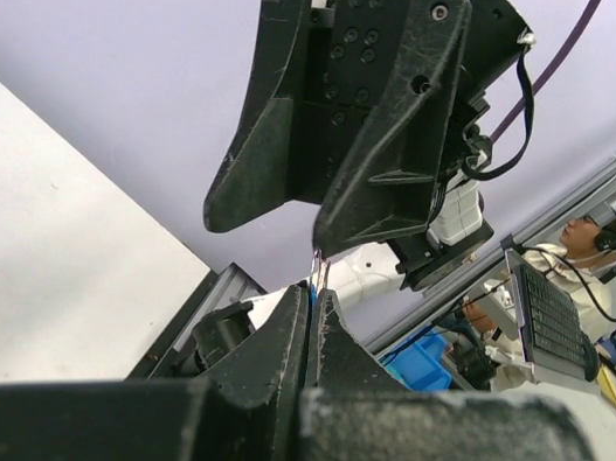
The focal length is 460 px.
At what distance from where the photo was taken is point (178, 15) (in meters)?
0.70

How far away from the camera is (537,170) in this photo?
2.307 feet

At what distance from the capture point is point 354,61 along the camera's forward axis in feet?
0.69

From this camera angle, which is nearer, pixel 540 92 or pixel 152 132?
pixel 540 92

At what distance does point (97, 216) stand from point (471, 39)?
599mm

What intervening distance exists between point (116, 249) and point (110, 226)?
0.139 feet

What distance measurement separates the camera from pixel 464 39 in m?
0.18

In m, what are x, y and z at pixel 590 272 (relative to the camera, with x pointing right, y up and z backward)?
(0.386, -0.057, -0.605)

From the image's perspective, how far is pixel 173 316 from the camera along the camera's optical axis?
66.2 cm

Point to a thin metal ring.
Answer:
[320,267]

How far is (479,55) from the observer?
25.4 cm

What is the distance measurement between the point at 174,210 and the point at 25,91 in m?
0.31

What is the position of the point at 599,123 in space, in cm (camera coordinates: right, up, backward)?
(43.3, 16.0, -66.4)

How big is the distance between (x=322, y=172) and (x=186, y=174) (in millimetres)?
612

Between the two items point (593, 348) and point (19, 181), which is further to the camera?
point (593, 348)

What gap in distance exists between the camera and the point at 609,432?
211.4 centimetres

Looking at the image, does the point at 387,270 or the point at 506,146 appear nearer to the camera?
the point at 387,270

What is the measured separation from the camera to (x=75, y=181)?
0.70 meters
